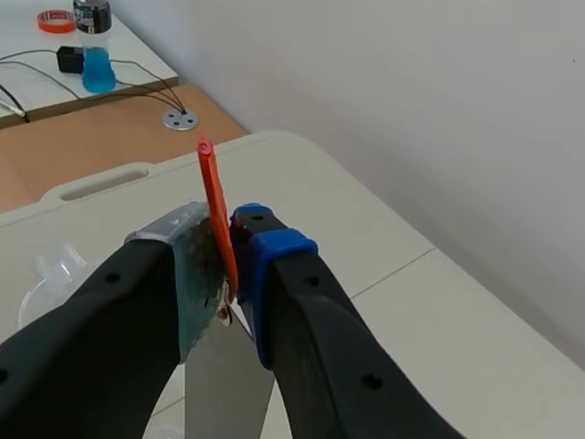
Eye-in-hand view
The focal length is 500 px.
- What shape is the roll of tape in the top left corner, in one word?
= Round
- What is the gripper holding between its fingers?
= A thin orange-red stick-like object
- If I'm looking through this camera, how far away is the orange handle located at (217, 216) in mm?
= 116
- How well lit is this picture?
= The scene is evenly and brightly lit, with only soft shadows.
- Which one is more in the foreground, the small bottle located at (94, 36) or the point at (150, 57)?
= small bottle located at (94, 36)
